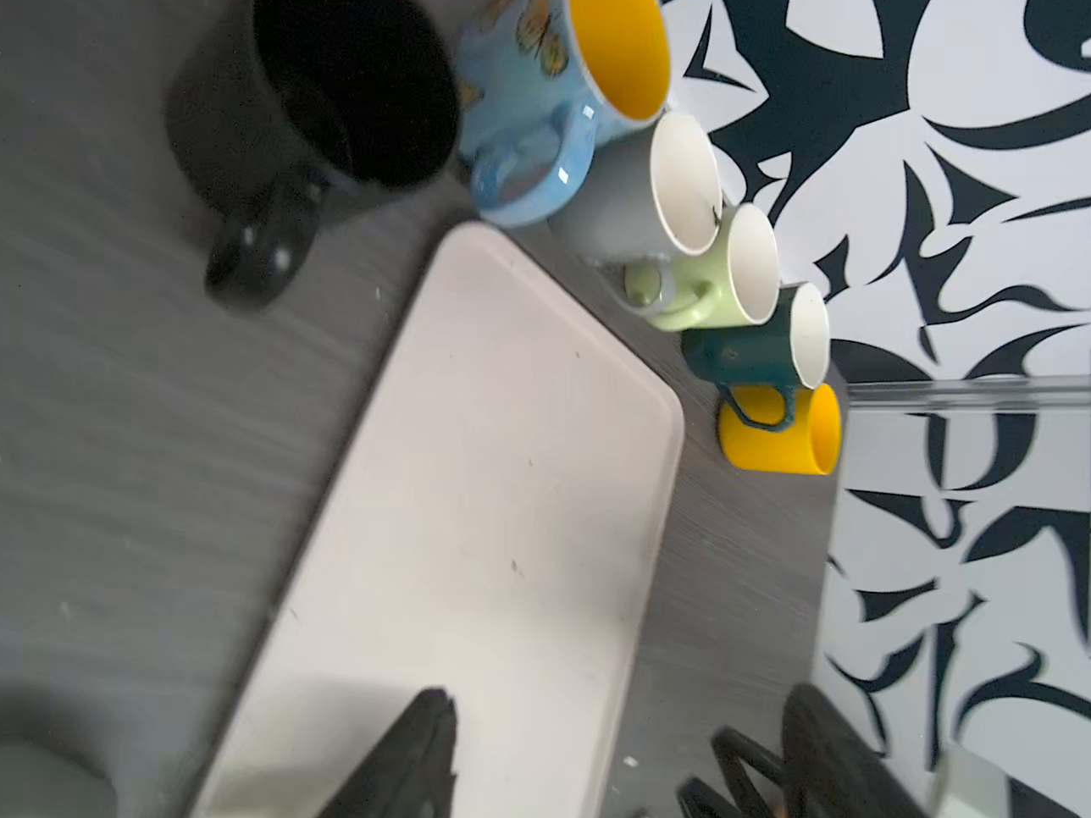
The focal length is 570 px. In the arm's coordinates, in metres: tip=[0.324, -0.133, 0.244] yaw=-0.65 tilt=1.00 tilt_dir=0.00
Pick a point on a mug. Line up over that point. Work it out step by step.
Mug: pixel (561, 50)
Spot straight below the gripper: (188, 552)
Offset right in the image ≈ 0.106 m
Offset up in the image ≈ 0.210 m
Image right, in the arm's axes = (cos(yaw), sin(yaw)) = (cos(-0.65), sin(-0.65)) = (0.796, -0.605)
Image up, in the arm's axes = (-sin(yaw), cos(yaw)) = (0.605, 0.796)
Move = offset right · image right + offset up · image up = 0.106 · (0.796, -0.605) + 0.210 · (0.605, 0.796) = (0.211, 0.103) m
Goal = tip + move = (0.324, -0.133) + (0.211, 0.103) = (0.535, -0.030) m
Distance to move = √(0.211² + 0.103²) = 0.235 m
Lined up to begin with (within 0.02 m)? 0.235 ≥ 0.02, so no
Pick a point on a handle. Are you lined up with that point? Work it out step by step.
Handle: pixel (510, 212)
Spot straight below the gripper: (188, 552)
Offset right in the image ≈ 0.120 m
Offset up in the image ≈ 0.155 m
Image right, in the arm's axes = (cos(yaw), sin(yaw)) = (cos(-0.65), sin(-0.65)) = (0.796, -0.605)
Image up, in the arm's axes = (-sin(yaw), cos(yaw)) = (0.605, 0.796)
Move = offset right · image right + offset up · image up = 0.120 · (0.796, -0.605) + 0.155 · (0.605, 0.796) = (0.189, 0.051) m
Goal = tip + move = (0.324, -0.133) + (0.189, 0.051) = (0.513, -0.082) m
Distance to move = √(0.189² + 0.051²) = 0.196 m
Lined up (within 0.02 m)? 0.196 ≥ 0.02, so no
